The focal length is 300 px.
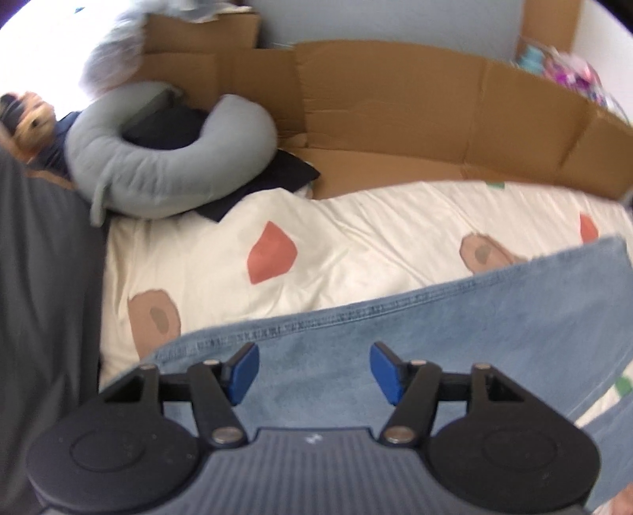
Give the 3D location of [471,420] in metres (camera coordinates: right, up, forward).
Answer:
(0.040, -0.037, 0.062)

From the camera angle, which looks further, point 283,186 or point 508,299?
point 283,186

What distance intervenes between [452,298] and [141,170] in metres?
0.424

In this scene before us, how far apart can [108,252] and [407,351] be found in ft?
1.386

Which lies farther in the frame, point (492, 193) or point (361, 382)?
point (492, 193)

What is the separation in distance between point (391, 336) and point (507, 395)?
0.264 metres

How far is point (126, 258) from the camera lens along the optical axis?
0.355m

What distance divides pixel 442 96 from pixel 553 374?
47.4 cm

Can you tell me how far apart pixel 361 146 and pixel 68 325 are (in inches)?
22.33

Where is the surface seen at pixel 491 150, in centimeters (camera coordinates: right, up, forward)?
(35.7, 26.0, 48.2)

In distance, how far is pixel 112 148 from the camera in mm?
287

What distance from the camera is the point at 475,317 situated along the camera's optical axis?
33.0 cm

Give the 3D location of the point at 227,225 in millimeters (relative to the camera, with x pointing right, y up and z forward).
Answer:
(-110, 66, 349)

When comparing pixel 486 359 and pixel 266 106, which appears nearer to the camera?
pixel 486 359

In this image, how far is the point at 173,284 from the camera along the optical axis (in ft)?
1.078

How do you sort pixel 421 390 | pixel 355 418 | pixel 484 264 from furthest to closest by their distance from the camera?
pixel 484 264 → pixel 355 418 → pixel 421 390

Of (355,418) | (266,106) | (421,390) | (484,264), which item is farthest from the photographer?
(266,106)

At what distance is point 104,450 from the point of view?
45 millimetres

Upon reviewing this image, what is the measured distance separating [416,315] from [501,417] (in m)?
0.296

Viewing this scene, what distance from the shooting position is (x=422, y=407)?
72mm

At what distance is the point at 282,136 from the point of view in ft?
1.658

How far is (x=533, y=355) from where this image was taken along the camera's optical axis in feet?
0.979

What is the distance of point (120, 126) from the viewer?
329mm
